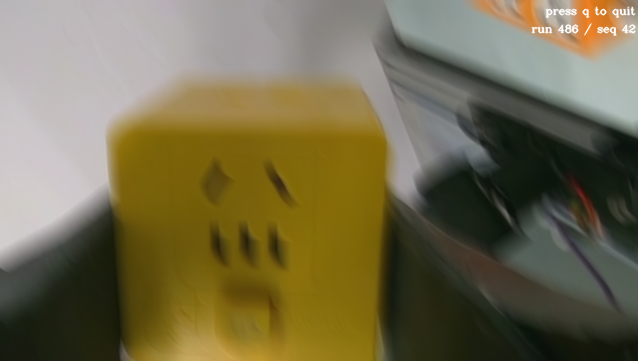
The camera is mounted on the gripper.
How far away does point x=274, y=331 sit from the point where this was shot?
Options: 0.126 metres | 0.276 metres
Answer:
0.126 metres
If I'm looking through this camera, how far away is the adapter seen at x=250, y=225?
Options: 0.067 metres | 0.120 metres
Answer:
0.120 metres
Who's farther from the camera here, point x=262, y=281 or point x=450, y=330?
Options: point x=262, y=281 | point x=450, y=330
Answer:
point x=262, y=281
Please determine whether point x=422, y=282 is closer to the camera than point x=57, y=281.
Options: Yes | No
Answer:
No
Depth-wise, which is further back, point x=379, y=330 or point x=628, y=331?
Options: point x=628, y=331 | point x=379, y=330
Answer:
point x=379, y=330
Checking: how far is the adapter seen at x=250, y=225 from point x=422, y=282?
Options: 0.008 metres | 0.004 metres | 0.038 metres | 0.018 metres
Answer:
0.038 metres
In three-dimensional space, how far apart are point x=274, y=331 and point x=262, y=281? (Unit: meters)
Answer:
0.012 metres
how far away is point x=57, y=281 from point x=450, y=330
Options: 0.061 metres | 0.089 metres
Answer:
0.061 metres
